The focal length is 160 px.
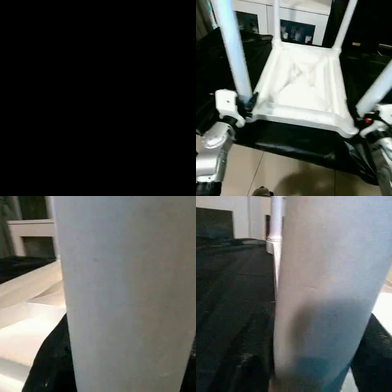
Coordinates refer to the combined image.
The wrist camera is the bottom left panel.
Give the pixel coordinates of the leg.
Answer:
(139, 277)

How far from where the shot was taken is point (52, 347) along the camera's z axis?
6.9cm

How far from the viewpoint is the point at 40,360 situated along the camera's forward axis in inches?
2.54

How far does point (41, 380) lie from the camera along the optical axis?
2.32 inches

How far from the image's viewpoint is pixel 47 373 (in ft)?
0.200
